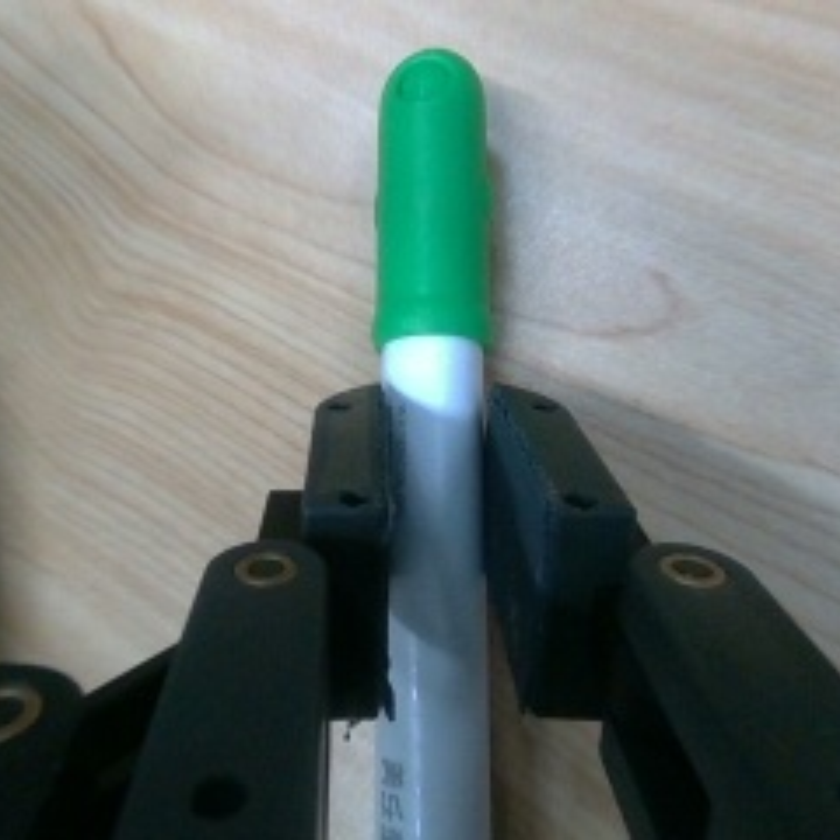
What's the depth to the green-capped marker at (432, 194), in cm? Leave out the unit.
9.8
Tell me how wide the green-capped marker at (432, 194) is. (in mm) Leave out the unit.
15
